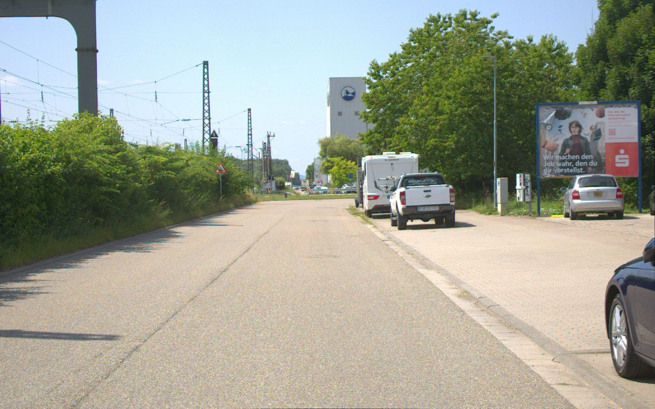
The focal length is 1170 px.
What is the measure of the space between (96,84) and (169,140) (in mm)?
3695

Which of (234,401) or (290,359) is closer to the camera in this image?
(234,401)

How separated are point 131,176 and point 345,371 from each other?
22.5 metres

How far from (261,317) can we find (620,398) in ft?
18.7

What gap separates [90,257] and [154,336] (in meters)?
12.3

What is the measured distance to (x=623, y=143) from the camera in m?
43.1

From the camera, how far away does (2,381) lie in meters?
8.88

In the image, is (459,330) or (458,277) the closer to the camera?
(459,330)

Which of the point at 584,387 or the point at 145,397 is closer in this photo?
the point at 145,397

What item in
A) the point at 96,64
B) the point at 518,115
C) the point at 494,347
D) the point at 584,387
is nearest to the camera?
the point at 584,387

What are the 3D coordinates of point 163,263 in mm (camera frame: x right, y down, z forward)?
(-2990, 1162, 21550)

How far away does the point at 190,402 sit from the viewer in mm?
8009

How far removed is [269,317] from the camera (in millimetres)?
13113

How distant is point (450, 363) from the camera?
32.3ft

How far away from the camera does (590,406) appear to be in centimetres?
810

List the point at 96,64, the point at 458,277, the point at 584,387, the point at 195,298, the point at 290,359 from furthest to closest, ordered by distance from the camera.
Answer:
1. the point at 96,64
2. the point at 458,277
3. the point at 195,298
4. the point at 290,359
5. the point at 584,387

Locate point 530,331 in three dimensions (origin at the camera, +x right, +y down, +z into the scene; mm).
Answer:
(2052, 1309, 11710)

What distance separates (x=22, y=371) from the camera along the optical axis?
932cm

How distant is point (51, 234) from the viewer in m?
24.0

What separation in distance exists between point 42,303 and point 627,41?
36351mm

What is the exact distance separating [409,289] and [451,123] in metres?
40.1

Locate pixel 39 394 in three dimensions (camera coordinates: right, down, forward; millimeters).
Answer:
(-2014, 1361, 8240)

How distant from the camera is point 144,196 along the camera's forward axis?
34287mm
